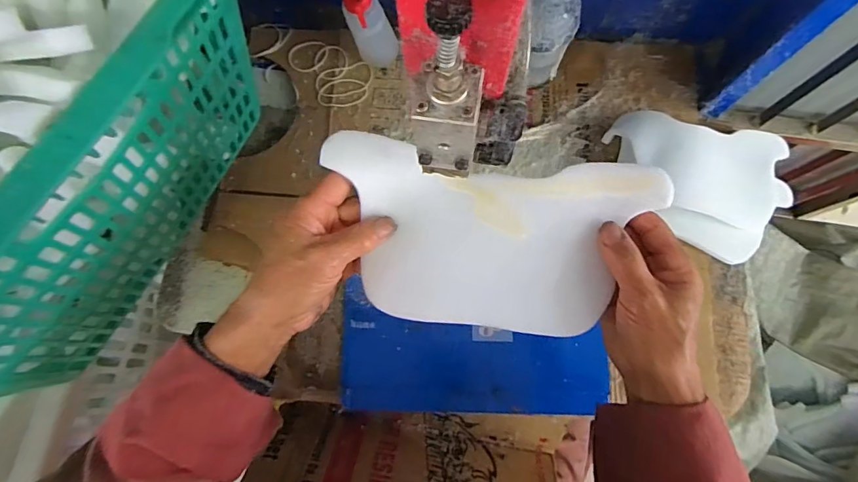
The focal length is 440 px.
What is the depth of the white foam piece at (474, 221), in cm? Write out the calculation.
Endpoints: (318, 157), (672, 202)
True span: about 26.9 cm
Span in pixels = sqrt((672 - 318)^2 + (202 - 157)^2) = 357 px
Distance from the camera = focal length * true span / span in pixels = 440 * 26.9 / 357 = 33.2 cm
